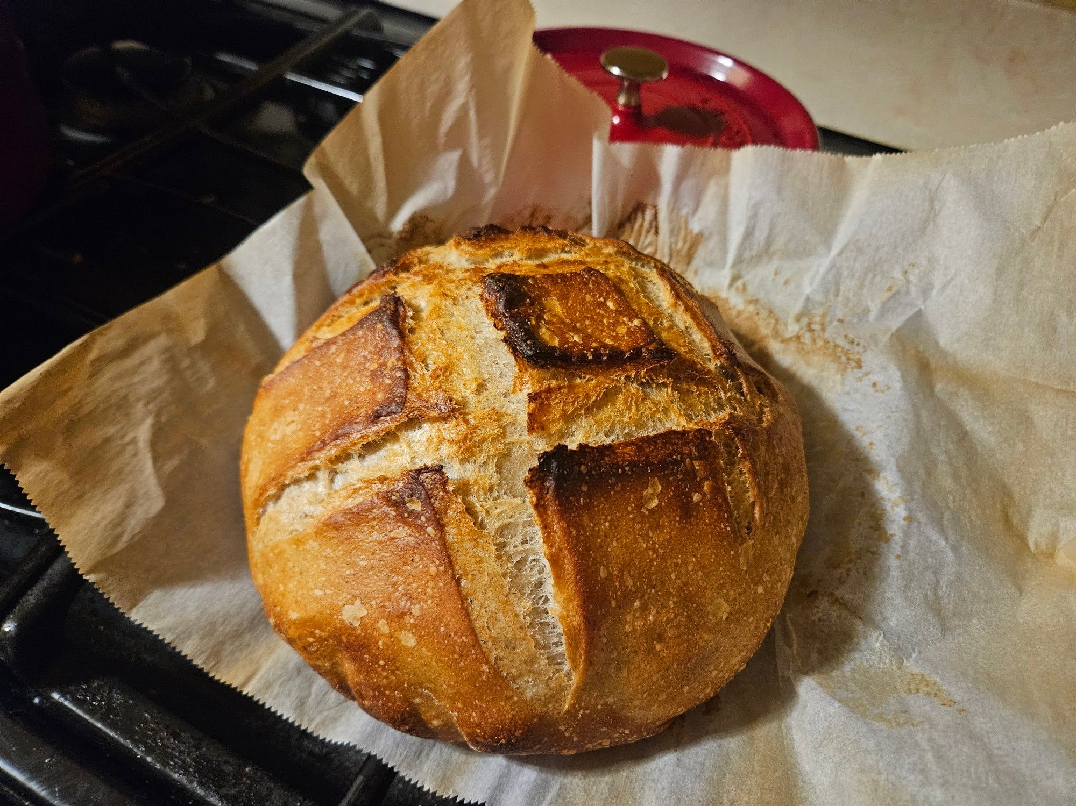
Estimate the camera's range to pixel (64,414). (Unit: cm) Answer in JSON. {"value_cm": 39.7}
Which is nearer to us in this shot, pixel (280,302) or the sourdough loaf seen at (525,493)? Answer in JSON. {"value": "sourdough loaf seen at (525,493)"}
Is pixel (813,423) nearer the camera than the red dutch oven lid, or is it the reverse? Answer in JSON. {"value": "pixel (813,423)"}
If you stretched a string from the sourdough loaf seen at (525,493) straight to the red dutch oven lid seen at (678,90), how long would it be (cm)? Answer in JSON. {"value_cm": 32.3}
